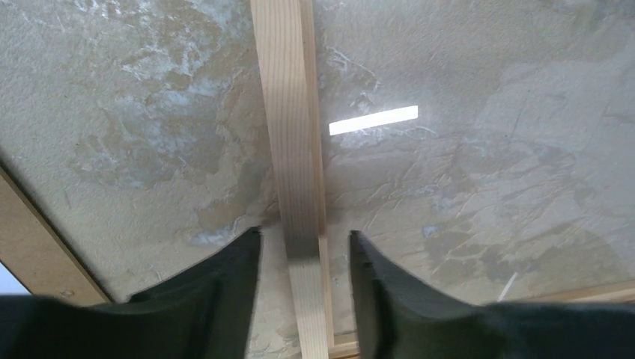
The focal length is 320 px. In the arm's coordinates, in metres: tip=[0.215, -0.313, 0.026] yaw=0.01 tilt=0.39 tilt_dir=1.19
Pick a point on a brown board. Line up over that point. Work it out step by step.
Brown board: at (37, 242)
Spot straight below the gripper: (305, 235)
Error right in the image ≈ -0.115 m
Error up in the image ≈ 0.002 m
Image right, in the arm's axes = (cos(yaw), sin(yaw)) = (cos(0.01), sin(0.01)) = (1.000, 0.010)
Image up, in the arm's axes = (-sin(yaw), cos(yaw)) = (-0.010, 1.000)
Move = error right × image right + error up × image up = -0.115 × (1.000, 0.010) + 0.002 × (-0.010, 1.000) = (-0.115, 0.001) m
New position = tip + move = (0.215, -0.313) + (-0.115, 0.001) = (0.100, -0.312) m
Length of the move = √((-0.115)² + 0.001²) = 0.115 m
Already lined up (within 0.02 m)? 0.115 ≥ 0.02, so no
